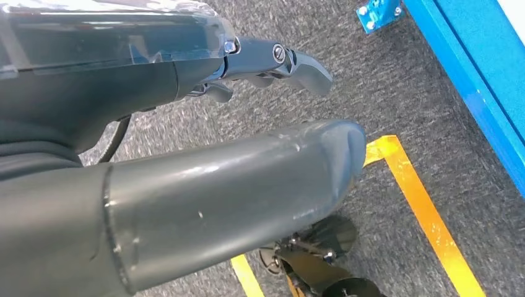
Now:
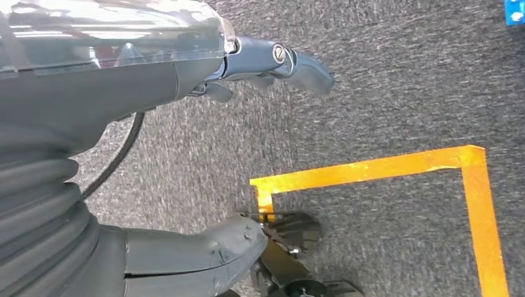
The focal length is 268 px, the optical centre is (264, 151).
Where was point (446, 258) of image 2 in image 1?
[402, 244]
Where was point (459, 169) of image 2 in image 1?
[383, 160]
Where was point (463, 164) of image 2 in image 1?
[384, 154]
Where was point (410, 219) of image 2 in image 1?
[360, 218]
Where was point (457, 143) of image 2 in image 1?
[374, 138]
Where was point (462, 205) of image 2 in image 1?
[397, 190]
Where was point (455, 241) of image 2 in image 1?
[403, 225]
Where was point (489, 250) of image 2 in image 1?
[434, 224]
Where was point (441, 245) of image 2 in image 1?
[393, 232]
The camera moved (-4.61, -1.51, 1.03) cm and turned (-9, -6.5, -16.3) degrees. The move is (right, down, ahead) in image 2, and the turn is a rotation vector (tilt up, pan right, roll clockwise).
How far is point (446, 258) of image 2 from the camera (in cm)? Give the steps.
Match in image 1: (402, 244)
Lens distortion: small
Without the rotation = (402, 244) rotated by (9, 6.5, 16.3) degrees = (407, 242)
Disparity in x = 407 - 446 = -39 px
Pixels from centre = 407 - 264 = 143 px
Depth = (focal length * move right - pixels from centre * move ahead) / disparity = (268 * (-4.61) - 143 * 1.03) / (-39) = (-1235.48 - 147.29) / (-39) = -1382.77 / (-39) = 35.5 cm
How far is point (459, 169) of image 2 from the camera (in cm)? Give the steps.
Match in image 1: (383, 160)
Lens distortion: small
Without the rotation = (383, 160) rotated by (9, 6.5, 16.3) degrees = (419, 157)
Disparity in x = 419 - 459 = -40 px
Pixels from centre = 419 - 264 = 155 px
Depth = (focal length * move right - pixels from centre * move ahead) / disparity = (268 * (-4.61) - 155 * 1.03) / (-40) = (-1235.48 - 159.65) / (-40) = -1395.13 / (-40) = 34.9 cm
